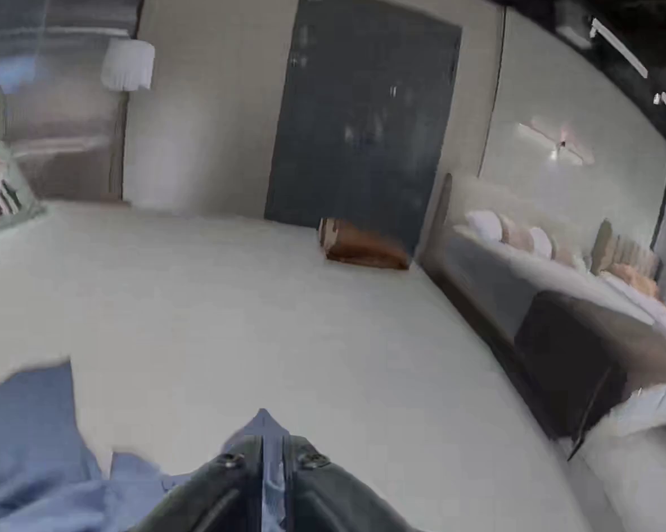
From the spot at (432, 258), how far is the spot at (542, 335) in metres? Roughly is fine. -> 1.6 m.
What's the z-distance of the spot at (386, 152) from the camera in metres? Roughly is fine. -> 2.7 m.
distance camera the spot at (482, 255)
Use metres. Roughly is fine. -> 2.2 m.
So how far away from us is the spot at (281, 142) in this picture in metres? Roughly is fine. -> 2.6 m.
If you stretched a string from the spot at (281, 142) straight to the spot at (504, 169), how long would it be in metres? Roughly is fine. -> 2.1 m.
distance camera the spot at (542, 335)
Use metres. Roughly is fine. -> 1.4 m.
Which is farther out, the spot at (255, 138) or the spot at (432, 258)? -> The spot at (432, 258).
